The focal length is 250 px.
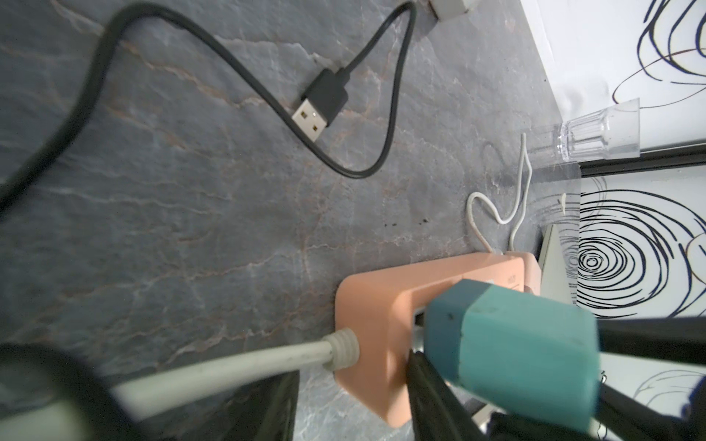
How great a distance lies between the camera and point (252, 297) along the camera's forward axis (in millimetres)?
83

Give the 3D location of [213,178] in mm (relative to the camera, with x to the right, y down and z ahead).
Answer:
(-41, -12, 74)

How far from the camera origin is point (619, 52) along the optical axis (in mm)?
350

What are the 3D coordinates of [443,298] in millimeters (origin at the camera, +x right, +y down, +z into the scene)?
(34, 26, 89)

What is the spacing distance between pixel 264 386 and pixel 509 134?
27.4cm

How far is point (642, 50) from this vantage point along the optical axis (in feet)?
1.118

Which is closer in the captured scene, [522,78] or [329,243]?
[329,243]

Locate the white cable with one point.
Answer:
[213, 366]

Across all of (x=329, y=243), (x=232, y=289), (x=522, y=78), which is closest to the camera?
(x=232, y=289)

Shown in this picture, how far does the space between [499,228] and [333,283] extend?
0.623ft

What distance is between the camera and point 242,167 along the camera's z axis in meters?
0.080

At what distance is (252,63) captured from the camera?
0.081 metres

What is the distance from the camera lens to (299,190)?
93 millimetres

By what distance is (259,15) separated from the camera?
0.082m

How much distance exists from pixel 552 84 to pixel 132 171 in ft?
1.853

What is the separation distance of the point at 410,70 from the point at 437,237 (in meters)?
0.092

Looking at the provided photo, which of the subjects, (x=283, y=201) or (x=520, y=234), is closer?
(x=283, y=201)

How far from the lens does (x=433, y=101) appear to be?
0.151 m
